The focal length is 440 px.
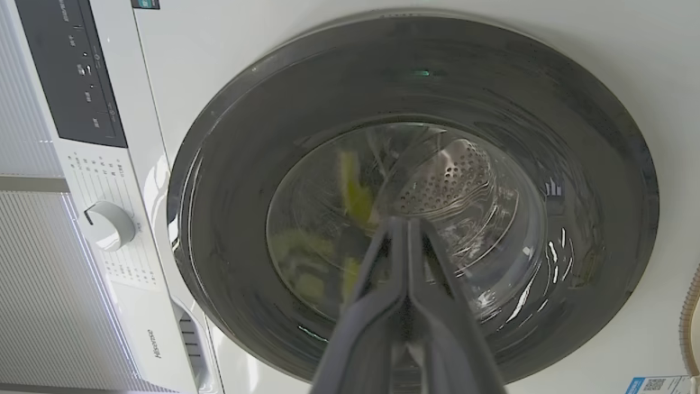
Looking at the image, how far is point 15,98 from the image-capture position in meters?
1.649

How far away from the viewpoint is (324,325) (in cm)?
54.4

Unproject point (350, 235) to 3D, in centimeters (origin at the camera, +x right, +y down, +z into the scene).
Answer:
(0.2, 4.4, 51.8)

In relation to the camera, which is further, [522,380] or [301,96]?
[522,380]

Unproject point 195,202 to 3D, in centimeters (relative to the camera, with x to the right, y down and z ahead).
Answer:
(-13.9, 0.4, 41.8)

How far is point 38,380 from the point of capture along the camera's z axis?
2.620 m

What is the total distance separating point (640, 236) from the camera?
39.9 centimetres

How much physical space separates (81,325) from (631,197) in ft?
8.388

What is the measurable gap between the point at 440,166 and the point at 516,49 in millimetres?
173

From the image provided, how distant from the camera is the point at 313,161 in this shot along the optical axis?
17.23 inches

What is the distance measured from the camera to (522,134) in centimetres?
37.1

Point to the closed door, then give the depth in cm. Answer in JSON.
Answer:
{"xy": [592, 132], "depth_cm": 34.9}

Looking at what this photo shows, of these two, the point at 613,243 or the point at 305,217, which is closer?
the point at 613,243

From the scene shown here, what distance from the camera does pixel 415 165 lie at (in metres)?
0.467

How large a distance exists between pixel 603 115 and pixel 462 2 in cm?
14.7

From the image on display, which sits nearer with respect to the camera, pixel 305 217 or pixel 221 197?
pixel 221 197

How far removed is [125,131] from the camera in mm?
447

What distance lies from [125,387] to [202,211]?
2616 millimetres
